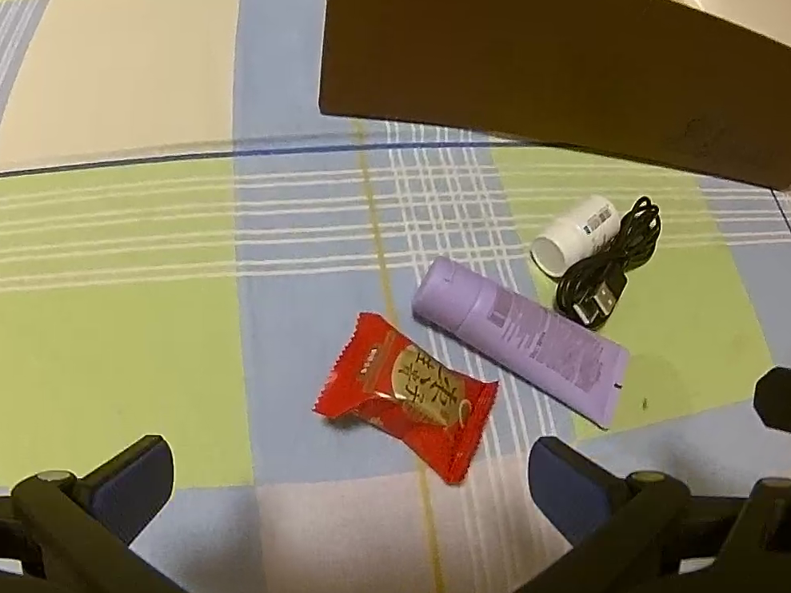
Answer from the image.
Which way should the camera pan to push the lilac tube further from the centre of the view, left or right?
left

Reading the image from left to right, which do you come to first, the red snack packet located at (408, 403) or the small white bottle located at (574, 232)?
the red snack packet

If the red snack packet located at (408, 403) is handed over to where the small white bottle located at (574, 232) sits, which way does it travel in the image, left or right?
right

